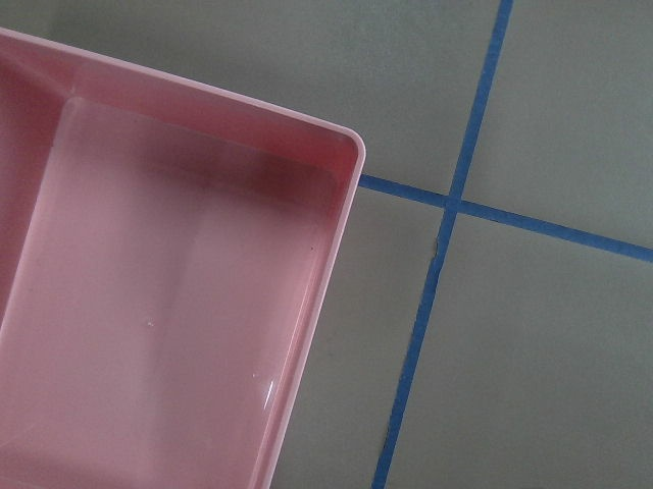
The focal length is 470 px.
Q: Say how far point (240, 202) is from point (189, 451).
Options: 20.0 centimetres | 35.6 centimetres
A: 20.0 centimetres
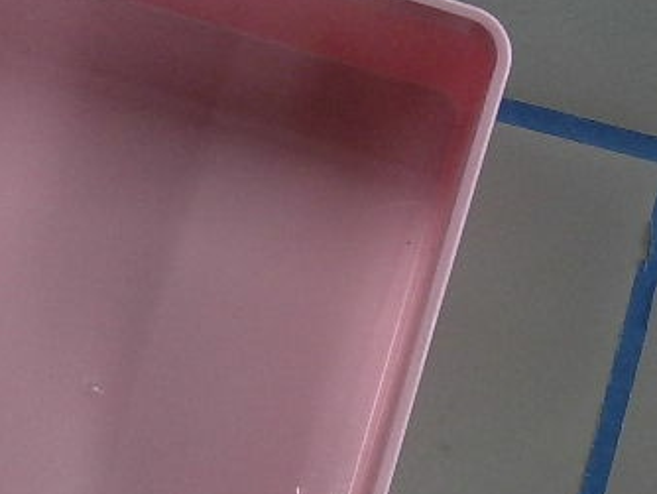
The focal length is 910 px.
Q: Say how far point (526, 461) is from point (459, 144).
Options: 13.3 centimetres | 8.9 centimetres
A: 13.3 centimetres
